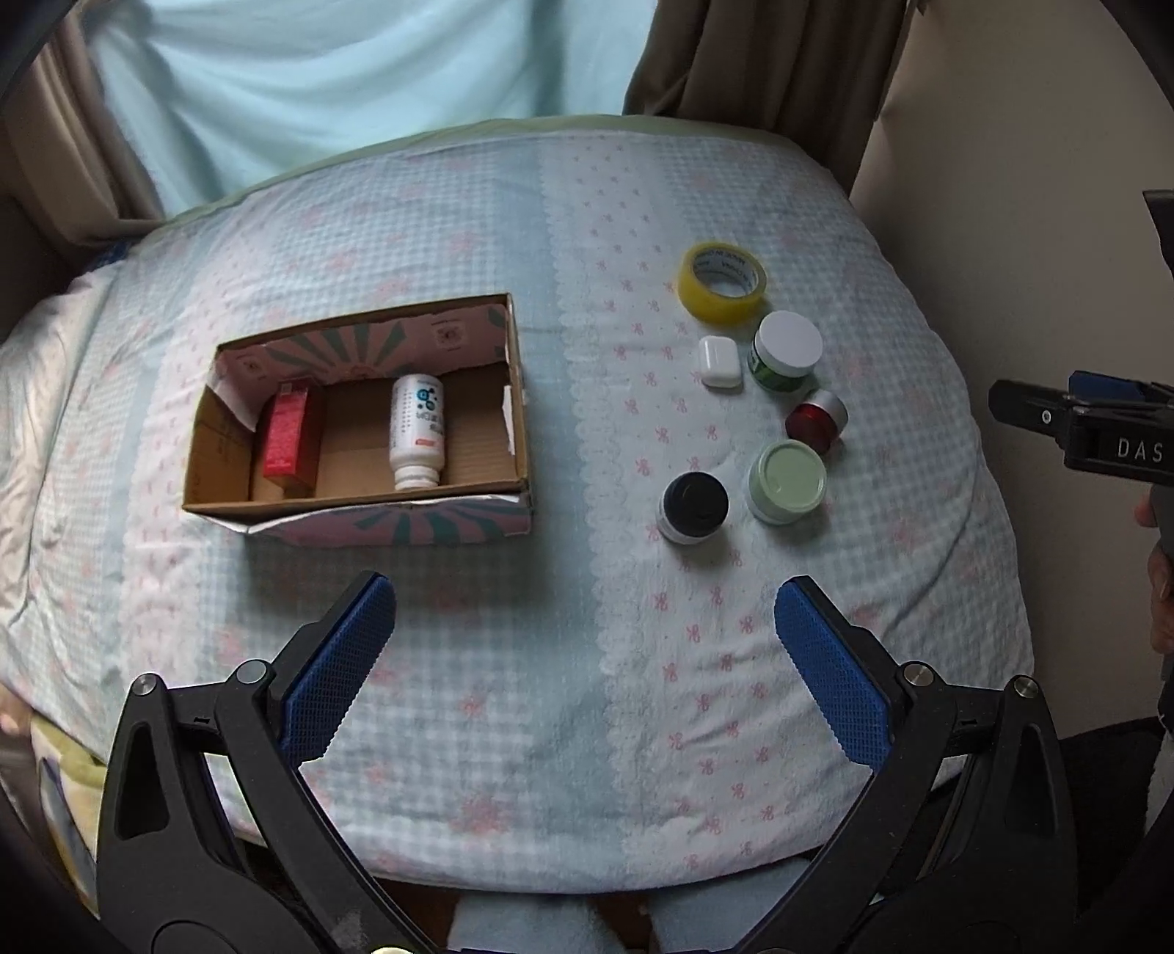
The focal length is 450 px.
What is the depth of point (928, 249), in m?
0.588
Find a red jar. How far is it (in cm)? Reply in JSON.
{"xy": [815, 419], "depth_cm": 38.1}
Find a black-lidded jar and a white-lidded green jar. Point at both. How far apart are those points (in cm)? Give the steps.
Black-lidded jar: pixel (694, 506), depth ≈ 35.1 cm
White-lidded green jar: pixel (786, 352), depth ≈ 39.8 cm
Gap in the image plane ≈ 17.4 cm
Depth gap = 39.8 - 35.1 = 4.7 cm
Straight-line distance = sqrt(gap in the image plane^2 + depth gap^2) = sqrt(17.4^2 + 4.7^2) = 18.0 cm
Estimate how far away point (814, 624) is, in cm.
9.4
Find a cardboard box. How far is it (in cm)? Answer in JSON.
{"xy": [513, 388], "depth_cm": 32.7}
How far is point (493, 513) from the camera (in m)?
0.325
